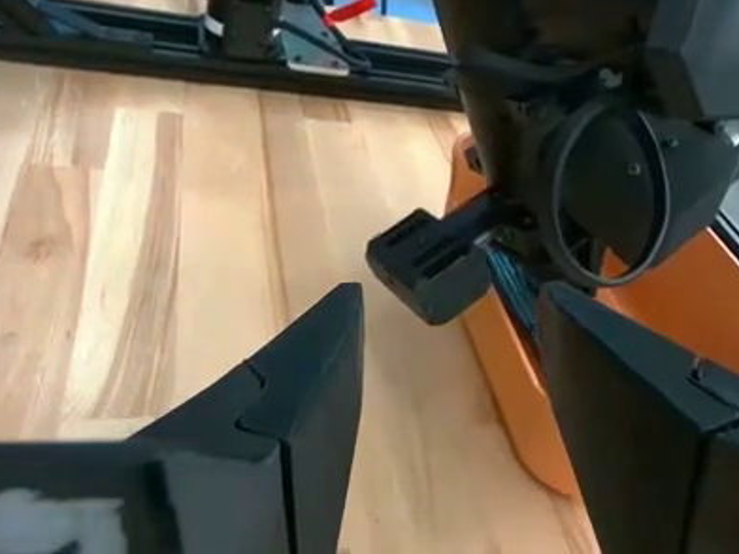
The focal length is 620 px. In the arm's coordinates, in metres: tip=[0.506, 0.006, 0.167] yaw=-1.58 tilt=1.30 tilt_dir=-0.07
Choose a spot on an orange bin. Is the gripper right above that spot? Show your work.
Orange bin: at (698, 300)
Spot straight below the gripper: below the image
Offset right in the image: about 0.183 m
Offset up in the image: about 0.171 m
Image right, in the arm's axes = (cos(yaw), sin(yaw)) = (cos(-1.58), sin(-1.58)) = (-0.009, -1.000)
Image up, in the arm's axes = (-sin(yaw), cos(yaw)) = (1.000, -0.009)
Move = offset right * image right + offset up * image up = 0.183 * (-0.009, -1.000) + 0.171 * (1.000, -0.009) = (0.169, -0.185) m
New position = tip + move = (0.506, 0.006) + (0.169, -0.185) = (0.675, -0.179) m
Length of the move = sqrt(0.169^2 + (-0.185)^2) = 0.251 m
Lined up (within 0.02 m)? 0.251 >= 0.02, so no
